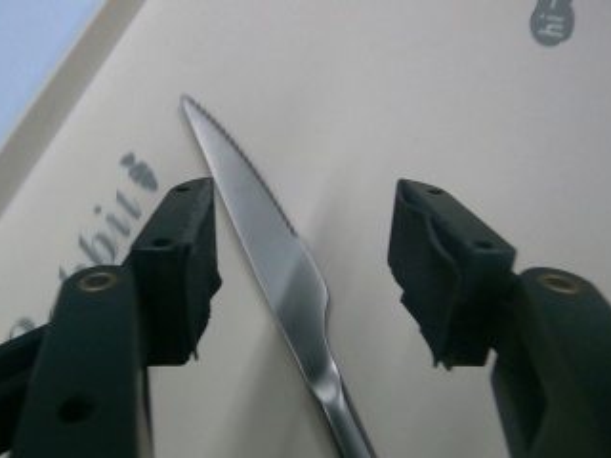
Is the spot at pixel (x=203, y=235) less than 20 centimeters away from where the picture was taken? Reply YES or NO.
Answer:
YES
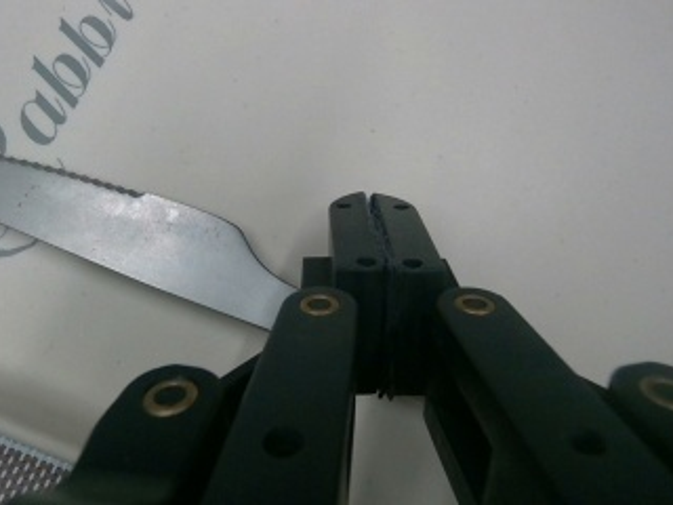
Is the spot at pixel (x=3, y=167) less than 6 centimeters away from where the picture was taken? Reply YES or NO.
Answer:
NO
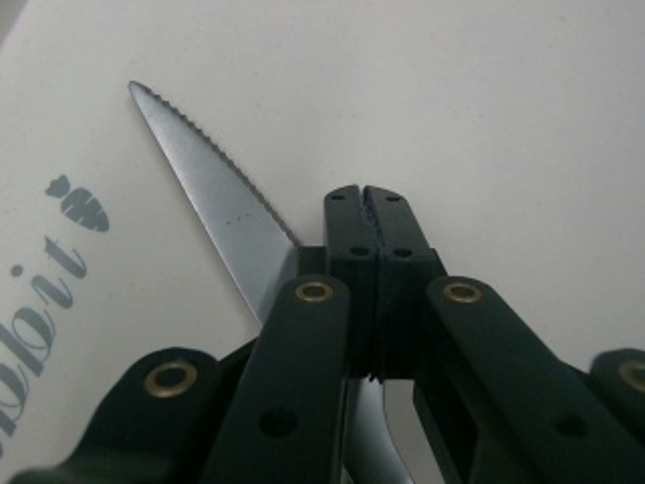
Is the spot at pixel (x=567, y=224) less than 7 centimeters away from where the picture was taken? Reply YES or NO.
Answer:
NO
